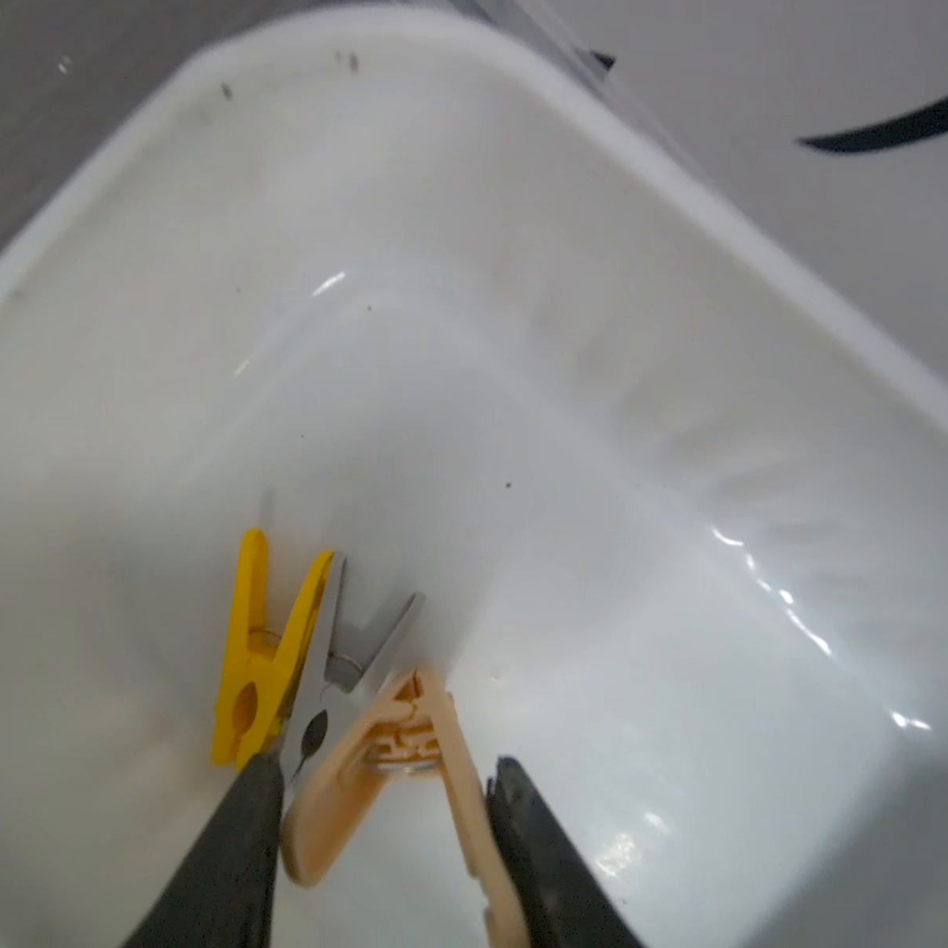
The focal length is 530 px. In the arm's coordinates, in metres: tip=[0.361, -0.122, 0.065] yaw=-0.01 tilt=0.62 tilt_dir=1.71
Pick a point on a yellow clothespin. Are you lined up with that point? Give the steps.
Yellow clothespin: at (263, 656)
Where the gripper would land if lowered vertically: (416, 733)
Offset right in the picture ~ -0.040 m
Offset up in the picture ~ 0.015 m
Picture right, in the arm's axes = (cos(yaw), sin(yaw)) = (cos(-0.01), sin(-0.01)) = (1.000, -0.010)
Picture up, in the arm's axes = (-sin(yaw), cos(yaw)) = (0.010, 1.000)
Move = offset right * picture right + offset up * picture up = -0.040 * (1.000, -0.010) + 0.015 * (0.010, 1.000) = (-0.040, 0.015) m
Goal = tip + move = (0.361, -0.122) + (-0.040, 0.015) = (0.321, -0.107) m
Distance to move = sqrt((-0.040)**2 + 0.015**2) = 0.043 m
Lined up (within 0.02 m)? 0.043 >= 0.02, so no
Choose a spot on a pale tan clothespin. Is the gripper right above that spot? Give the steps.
Pale tan clothespin: at (375, 739)
Where the gripper would land if lowered vertically: (416, 733)
Offset right in the picture ~ -0.009 m
Offset up in the picture ~ -0.001 m
Picture right, in the arm's axes = (cos(yaw), sin(yaw)) = (cos(-0.01), sin(-0.01)) = (1.000, -0.010)
Picture up, in the arm's axes = (-sin(yaw), cos(yaw)) = (0.010, 1.000)
Move = offset right * picture right + offset up * picture up = -0.009 * (1.000, -0.010) + (-0.001) * (0.010, 1.000) = (-0.009, -0.001) m
Goal = tip + move = (0.361, -0.122) + (-0.009, -0.001) = (0.352, -0.123) m
Distance to move = sqrt((-0.009)**2 + (-0.001)**2) = 0.009 m
Lined up (within 0.02 m)? 0.009 < 0.02, so yes
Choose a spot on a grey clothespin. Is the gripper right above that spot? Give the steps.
Grey clothespin: at (316, 712)
Where the gripper would land if lowered vertically: (416, 733)
Offset right in the picture ~ -0.026 m
Offset up in the picture ~ 0.002 m
Picture right, in the arm's axes = (cos(yaw), sin(yaw)) = (cos(-0.01), sin(-0.01)) = (1.000, -0.010)
Picture up, in the arm's axes = (-sin(yaw), cos(yaw)) = (0.010, 1.000)
Move = offset right * picture right + offset up * picture up = -0.026 * (1.000, -0.010) + 0.002 * (0.010, 1.000) = (-0.026, 0.002) m
Goal = tip + move = (0.361, -0.122) + (-0.026, 0.002) = (0.335, -0.120) m
Distance to move = sqrt((-0.026)**2 + 0.002**2) = 0.026 m
Lined up (within 0.02 m)? 0.026 >= 0.02, so no
